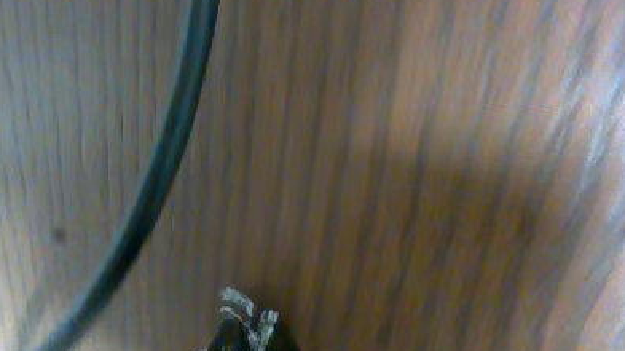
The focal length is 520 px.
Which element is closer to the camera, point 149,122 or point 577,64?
point 577,64

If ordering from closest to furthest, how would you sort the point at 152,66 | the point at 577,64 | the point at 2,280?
the point at 577,64, the point at 152,66, the point at 2,280

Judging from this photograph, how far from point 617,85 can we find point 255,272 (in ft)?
0.197

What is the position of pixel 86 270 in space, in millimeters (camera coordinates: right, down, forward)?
(-50, 21, 108)

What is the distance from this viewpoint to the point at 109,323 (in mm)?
111

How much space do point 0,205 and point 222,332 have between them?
0.218ft

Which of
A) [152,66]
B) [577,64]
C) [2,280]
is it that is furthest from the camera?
[2,280]

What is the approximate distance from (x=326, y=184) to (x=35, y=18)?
6.4cm

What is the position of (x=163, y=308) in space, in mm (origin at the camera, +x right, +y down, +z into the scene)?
(-31, 27, 103)

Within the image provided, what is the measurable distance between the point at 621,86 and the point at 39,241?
11.2 centimetres

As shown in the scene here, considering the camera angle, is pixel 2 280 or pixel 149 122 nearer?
pixel 149 122

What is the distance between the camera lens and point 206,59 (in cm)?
8.4

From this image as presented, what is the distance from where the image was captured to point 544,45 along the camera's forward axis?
2.65 inches

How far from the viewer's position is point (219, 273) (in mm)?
95

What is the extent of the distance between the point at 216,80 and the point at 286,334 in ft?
0.144

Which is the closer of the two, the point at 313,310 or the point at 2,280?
the point at 313,310

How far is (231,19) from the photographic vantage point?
0.080 meters

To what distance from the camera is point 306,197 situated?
0.084 metres

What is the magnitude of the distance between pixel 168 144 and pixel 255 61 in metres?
0.023

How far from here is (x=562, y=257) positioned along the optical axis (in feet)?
0.242

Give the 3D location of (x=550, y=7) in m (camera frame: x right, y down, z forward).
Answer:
(0.028, -0.020, 0.066)

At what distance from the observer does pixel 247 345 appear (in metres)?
0.082

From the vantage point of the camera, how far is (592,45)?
0.215 ft
